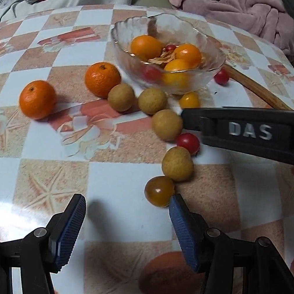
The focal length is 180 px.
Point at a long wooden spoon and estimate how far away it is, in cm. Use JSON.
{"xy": [256, 88], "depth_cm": 19.6}
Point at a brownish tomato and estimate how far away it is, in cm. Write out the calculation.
Location: (159, 191)
Opposite edges: (152, 204), (166, 176)
Span in the image = √((166 - 152)² + (204 - 176)²) = 31 px
Physical span ≈ 2.3 cm
Distance = focal length × physical span / span in the image = 180 × 2.3 / 31 = 13.4 cm
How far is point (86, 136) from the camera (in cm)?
15.7
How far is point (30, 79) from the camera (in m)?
0.19
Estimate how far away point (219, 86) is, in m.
0.20
